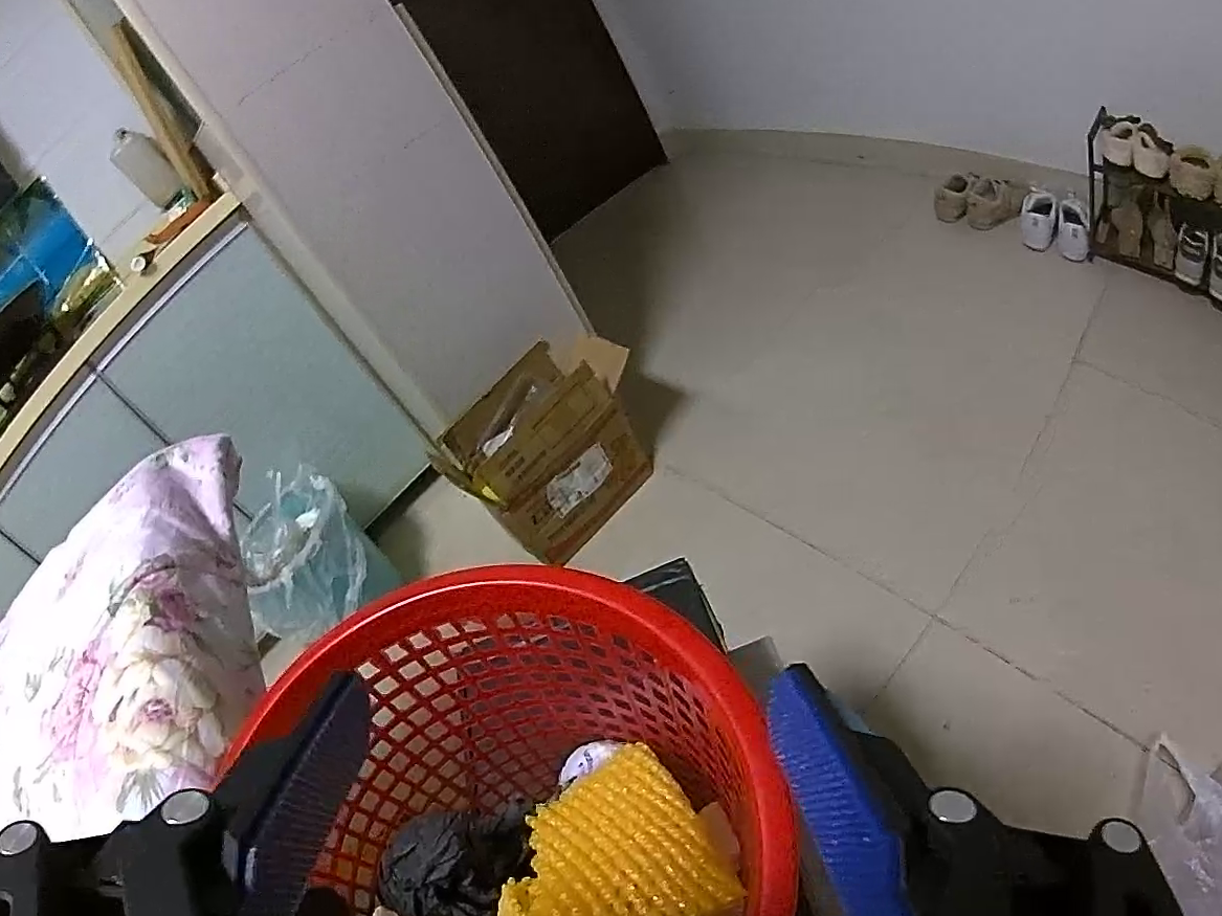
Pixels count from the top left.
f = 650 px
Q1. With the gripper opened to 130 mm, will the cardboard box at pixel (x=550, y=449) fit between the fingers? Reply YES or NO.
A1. NO.

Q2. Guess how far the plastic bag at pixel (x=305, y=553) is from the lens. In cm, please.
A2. 100.9 cm.

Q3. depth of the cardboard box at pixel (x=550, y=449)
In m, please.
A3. 0.999 m.

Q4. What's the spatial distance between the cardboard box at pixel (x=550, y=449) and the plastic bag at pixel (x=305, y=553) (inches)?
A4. 17.4 in.

